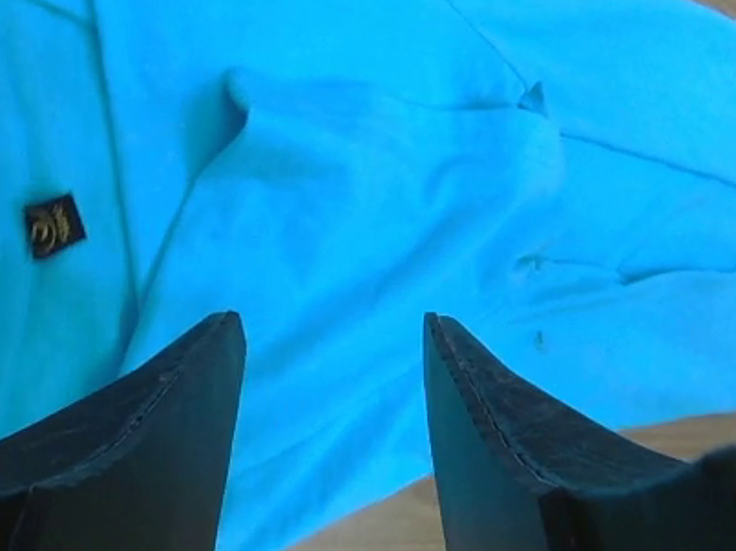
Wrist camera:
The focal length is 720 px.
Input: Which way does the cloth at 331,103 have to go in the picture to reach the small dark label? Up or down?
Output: down
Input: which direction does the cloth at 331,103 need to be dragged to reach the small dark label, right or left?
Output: left
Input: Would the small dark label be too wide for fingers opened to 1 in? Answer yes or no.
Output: no
